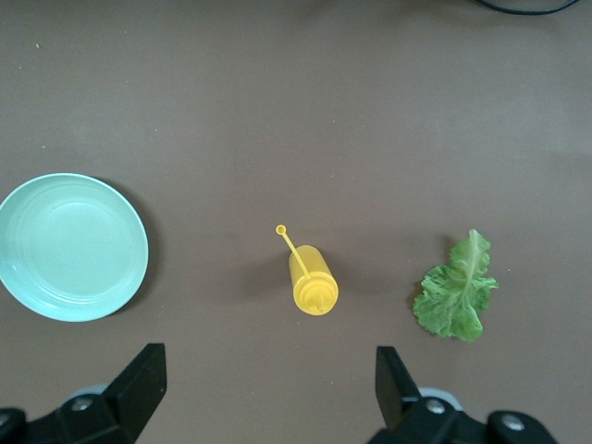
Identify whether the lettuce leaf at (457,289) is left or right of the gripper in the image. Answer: That's right.
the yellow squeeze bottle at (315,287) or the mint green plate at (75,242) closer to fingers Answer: The yellow squeeze bottle is nearest.
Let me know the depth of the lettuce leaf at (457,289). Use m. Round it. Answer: I'd estimate 0.51 metres.
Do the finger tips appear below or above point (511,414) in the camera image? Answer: The finger tips appear above point (511,414) in the camera image.
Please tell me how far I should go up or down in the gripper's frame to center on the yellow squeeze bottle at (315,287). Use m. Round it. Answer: It's 0.03 metres down.
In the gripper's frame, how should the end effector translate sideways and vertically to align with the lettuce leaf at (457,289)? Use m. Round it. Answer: It's 0.24 metres right and 0.07 metres down.
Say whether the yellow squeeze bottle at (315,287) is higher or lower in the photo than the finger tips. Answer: In the photo, the yellow squeeze bottle at (315,287) appears higher than the finger tips.
